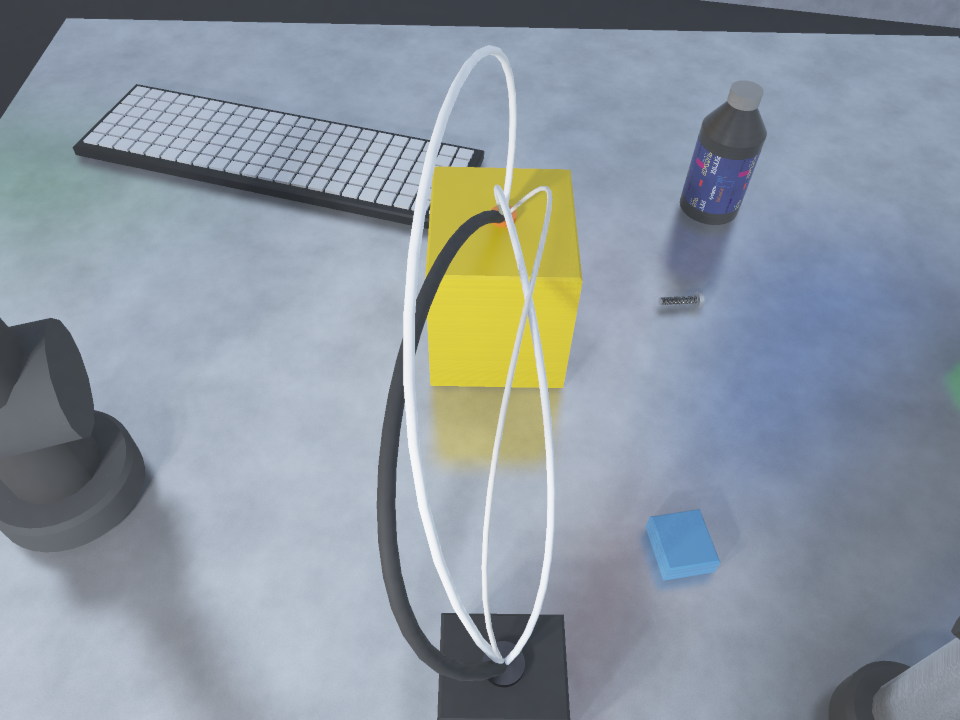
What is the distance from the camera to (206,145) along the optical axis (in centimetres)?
84.1

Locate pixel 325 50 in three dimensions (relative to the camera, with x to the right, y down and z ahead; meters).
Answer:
(-0.202, -0.404, 0.995)

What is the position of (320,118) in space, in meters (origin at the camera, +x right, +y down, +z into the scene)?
(-0.189, -0.286, 0.902)

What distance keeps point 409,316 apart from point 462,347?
0.281 metres

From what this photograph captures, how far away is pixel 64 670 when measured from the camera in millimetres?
510

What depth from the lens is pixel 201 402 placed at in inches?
25.45

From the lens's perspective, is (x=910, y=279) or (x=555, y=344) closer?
(x=555, y=344)

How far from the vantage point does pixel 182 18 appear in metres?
2.518

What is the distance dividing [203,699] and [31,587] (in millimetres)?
157

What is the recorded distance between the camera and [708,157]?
0.747 meters

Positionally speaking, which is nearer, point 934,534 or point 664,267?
point 934,534

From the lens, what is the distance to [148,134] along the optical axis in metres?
0.847

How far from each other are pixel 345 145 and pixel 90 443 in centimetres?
43.5

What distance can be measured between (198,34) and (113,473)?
69.2cm

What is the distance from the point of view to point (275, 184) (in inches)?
31.64

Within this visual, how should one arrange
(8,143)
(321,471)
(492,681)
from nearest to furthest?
(492,681) → (321,471) → (8,143)

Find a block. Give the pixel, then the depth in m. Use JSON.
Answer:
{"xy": [682, 544], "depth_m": 0.554}

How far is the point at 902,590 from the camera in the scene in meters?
0.557

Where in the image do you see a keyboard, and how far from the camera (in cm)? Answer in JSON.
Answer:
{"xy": [269, 152], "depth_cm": 83.2}
